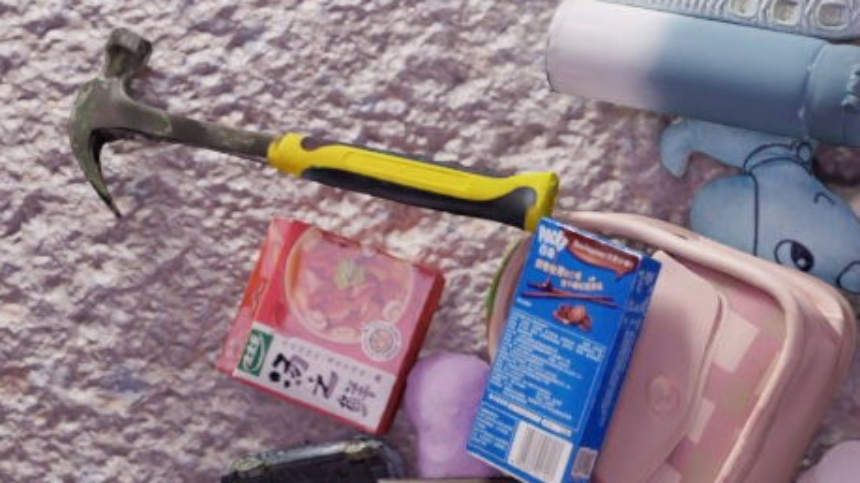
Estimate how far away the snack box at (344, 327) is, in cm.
112.1
